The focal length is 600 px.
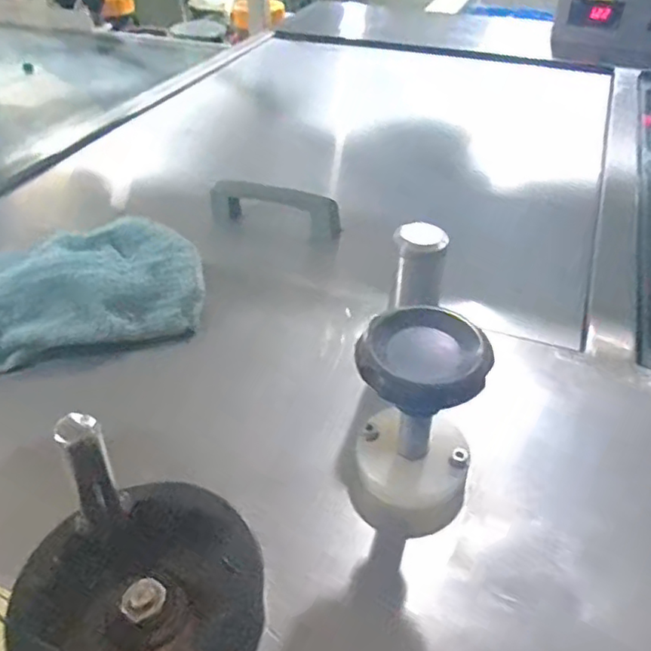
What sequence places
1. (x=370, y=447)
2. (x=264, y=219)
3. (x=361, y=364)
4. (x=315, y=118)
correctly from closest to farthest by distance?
(x=361, y=364), (x=370, y=447), (x=264, y=219), (x=315, y=118)

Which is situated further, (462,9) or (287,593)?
(462,9)

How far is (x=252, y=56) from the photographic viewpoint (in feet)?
3.982

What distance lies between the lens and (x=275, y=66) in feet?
4.095

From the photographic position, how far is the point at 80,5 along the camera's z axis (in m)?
1.429

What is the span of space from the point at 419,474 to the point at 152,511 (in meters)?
0.175

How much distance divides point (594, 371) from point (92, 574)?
1.271ft

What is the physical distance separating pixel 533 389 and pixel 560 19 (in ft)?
3.158

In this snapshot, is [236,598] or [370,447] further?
[370,447]

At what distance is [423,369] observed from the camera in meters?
0.324

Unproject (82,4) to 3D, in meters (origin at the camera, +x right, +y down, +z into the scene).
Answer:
(-0.584, -0.771, 1.429)

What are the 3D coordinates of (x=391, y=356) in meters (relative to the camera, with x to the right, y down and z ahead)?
(0.036, 0.017, 0.330)

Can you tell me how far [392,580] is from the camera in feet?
1.121

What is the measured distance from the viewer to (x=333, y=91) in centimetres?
133.2

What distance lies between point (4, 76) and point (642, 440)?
5.700 ft

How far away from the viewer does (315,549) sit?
43.4 cm

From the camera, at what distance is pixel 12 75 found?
5.121ft

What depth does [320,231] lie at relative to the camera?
0.638 m

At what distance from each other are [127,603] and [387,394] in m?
0.157

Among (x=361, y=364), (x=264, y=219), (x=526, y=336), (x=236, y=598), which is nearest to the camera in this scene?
(x=236, y=598)

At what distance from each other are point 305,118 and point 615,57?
25.22 inches

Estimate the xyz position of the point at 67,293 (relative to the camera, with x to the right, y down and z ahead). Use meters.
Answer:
(-0.208, -0.026, 0.482)

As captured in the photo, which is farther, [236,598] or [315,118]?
[315,118]
